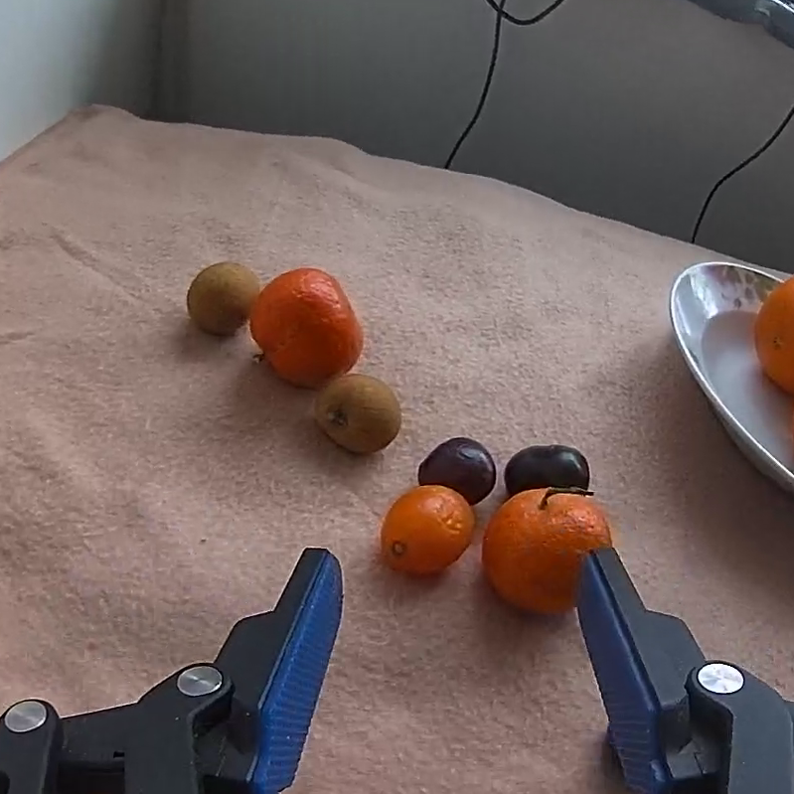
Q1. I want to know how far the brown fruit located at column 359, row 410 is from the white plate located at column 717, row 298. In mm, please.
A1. roughly 208 millimetres

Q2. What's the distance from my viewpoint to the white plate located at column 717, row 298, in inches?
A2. roughly 11.8 inches

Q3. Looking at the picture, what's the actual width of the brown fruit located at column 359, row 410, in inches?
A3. roughly 1.1 inches

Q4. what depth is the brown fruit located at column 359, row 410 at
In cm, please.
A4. roughly 18.9 centimetres

